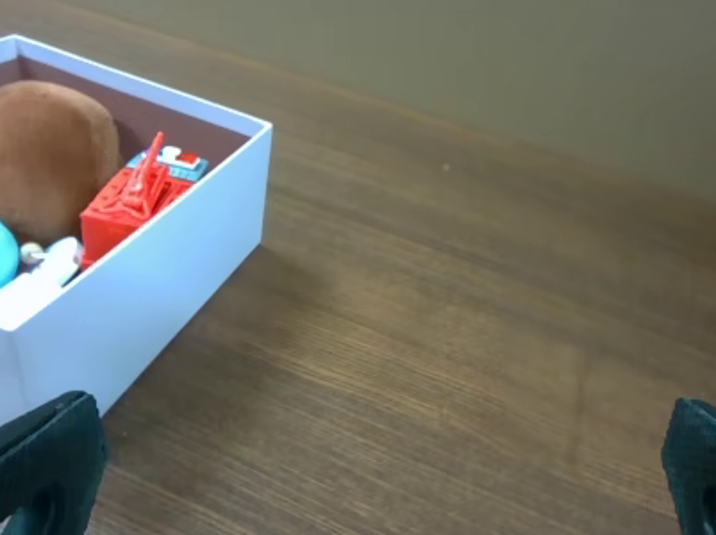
How far apart sideways are the gripper tips and the brown plush toy seen at column 25, row 166, and in what direction? In inches, please. Return JSON. Use signs: + is right. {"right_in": -7.5}
Report the distance the brown plush toy seen at column 25, row 166 lies ahead of the fingertips along the gripper's heading. In inches, please. Return JSON. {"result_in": 8.4}
